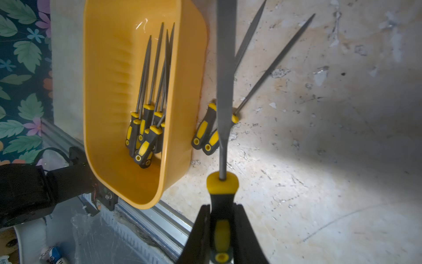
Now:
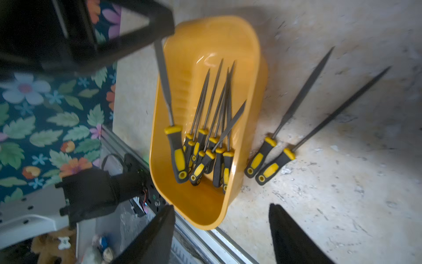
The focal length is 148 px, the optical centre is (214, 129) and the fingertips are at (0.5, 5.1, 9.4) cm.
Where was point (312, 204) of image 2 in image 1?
[257, 166]
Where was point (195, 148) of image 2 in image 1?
[141, 126]
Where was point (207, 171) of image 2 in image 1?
[155, 150]
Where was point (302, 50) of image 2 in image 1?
[239, 5]
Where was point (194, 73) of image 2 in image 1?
[135, 41]
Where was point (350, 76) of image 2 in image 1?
[282, 29]
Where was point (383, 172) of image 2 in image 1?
[313, 122]
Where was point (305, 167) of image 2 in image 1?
[248, 130]
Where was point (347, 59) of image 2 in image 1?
[279, 11]
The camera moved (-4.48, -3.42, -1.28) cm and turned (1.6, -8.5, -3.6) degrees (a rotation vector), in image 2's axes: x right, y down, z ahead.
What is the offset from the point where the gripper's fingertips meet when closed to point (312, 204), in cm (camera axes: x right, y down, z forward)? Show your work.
Same point in image 1: (257, 166)
Lens distortion: small
Corrected for the turn = (257, 166) rotated by (-1.6, 8.5, 3.6) degrees = (280, 176)
Parallax in x = 280 - 312 = -32 px
Pixels from centre = 280 - 214 = 66 px
Depth = (focal length * move right - pixels from centre * move ahead) / parallax = (148 * (-4.48) - 66 * (-1.28)) / (-32) = (-663.04 - (-84.48)) / (-32) = -578.56 / (-32) = 18.1 cm
Right of the camera ~ 11.9 cm
Down from the camera ~ 8.5 cm
From the fingertips = (right, down, depth) - fingertips = (11.9, 8.5, 18.1) - (0.5, 5.1, 9.4) = (11.4, 3.4, 8.7) cm
Is that point where the fingertips would close? no
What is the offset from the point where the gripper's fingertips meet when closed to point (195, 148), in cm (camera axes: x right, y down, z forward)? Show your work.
Same point in image 1: (141, 126)
Lens distortion: small
Corrected for the turn = (141, 126) rotated by (-1.6, 8.5, 3.6) degrees = (167, 127)
Parallax in x = 167 - 195 = -28 px
Pixels from centre = 167 - 214 = -47 px
Depth = (focal length * move right - pixels from centre * move ahead) / parallax = (148 * (-4.48) - (-47) * (-1.28)) / (-28) = (-663.04 - 60.16) / (-28) = -723.2 / (-28) = 25.8 cm
Right of the camera ~ -3.3 cm
Down from the camera ~ 3.0 cm
From the fingertips = (right, down, depth) - fingertips = (-3.3, 3.0, 25.8) - (0.5, 5.1, 9.4) = (-3.8, -2.1, 16.4) cm
Is that point where the fingertips would close? no
